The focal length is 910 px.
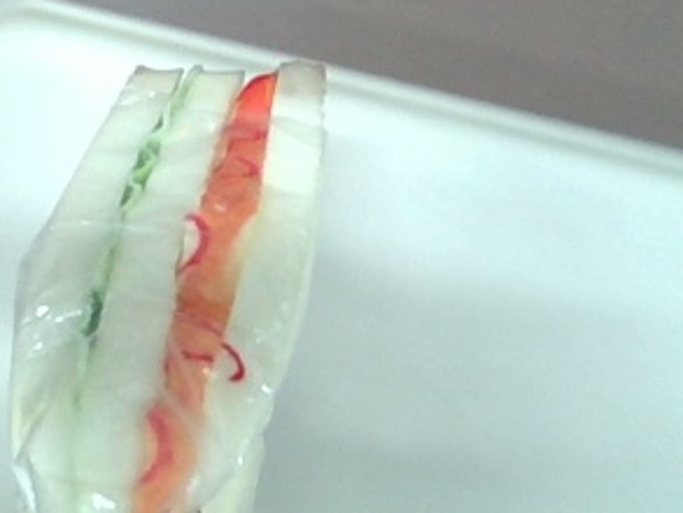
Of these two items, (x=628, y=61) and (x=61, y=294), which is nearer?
(x=61, y=294)

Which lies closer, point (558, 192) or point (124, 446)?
point (124, 446)

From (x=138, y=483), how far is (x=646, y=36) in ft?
0.803

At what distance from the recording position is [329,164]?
0.294 meters

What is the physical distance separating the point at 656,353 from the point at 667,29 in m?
0.107

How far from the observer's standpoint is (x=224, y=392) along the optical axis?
0.142 meters

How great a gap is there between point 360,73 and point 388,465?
13.2cm

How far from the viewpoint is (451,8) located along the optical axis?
0.967 feet

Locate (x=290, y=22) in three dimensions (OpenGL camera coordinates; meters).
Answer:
(-0.017, 0.074, -0.286)

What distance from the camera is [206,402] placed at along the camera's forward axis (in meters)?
0.139

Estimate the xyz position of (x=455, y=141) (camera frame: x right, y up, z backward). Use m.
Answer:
(0.036, 0.037, -0.301)

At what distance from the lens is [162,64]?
277mm

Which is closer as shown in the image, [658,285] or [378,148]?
[378,148]

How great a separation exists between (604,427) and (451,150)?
11.1 centimetres

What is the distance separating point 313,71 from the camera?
0.208m

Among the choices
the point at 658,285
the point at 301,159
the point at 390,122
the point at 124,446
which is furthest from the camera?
the point at 658,285

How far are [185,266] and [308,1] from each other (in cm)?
15.7

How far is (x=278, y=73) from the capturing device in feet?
0.663

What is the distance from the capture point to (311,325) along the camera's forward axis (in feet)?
0.990

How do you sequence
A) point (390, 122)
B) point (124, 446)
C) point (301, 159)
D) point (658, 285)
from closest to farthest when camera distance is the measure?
point (124, 446) → point (301, 159) → point (390, 122) → point (658, 285)

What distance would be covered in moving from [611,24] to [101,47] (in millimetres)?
164

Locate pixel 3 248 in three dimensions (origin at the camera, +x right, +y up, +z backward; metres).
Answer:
(-0.108, 0.003, -0.278)

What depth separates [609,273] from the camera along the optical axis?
0.319 metres
